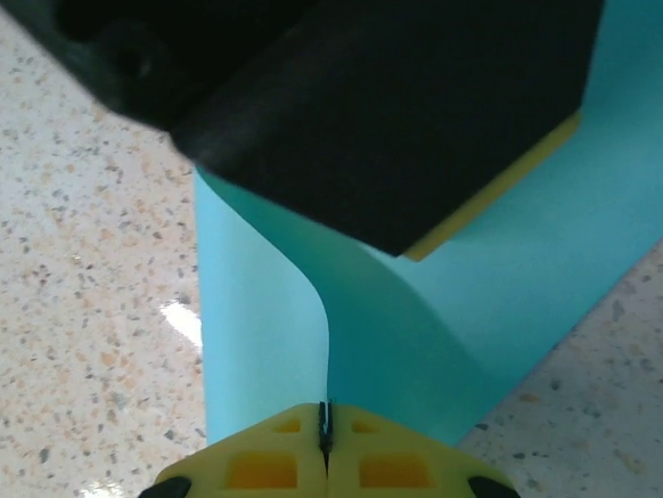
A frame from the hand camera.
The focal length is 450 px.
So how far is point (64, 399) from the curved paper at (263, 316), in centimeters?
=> About 7.5 cm
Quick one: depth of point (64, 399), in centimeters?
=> About 13.7 cm
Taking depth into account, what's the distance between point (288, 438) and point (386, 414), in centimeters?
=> About 4.1 cm
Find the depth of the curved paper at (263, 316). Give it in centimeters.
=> About 11.9 cm
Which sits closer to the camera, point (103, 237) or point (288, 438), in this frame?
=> Point (288, 438)
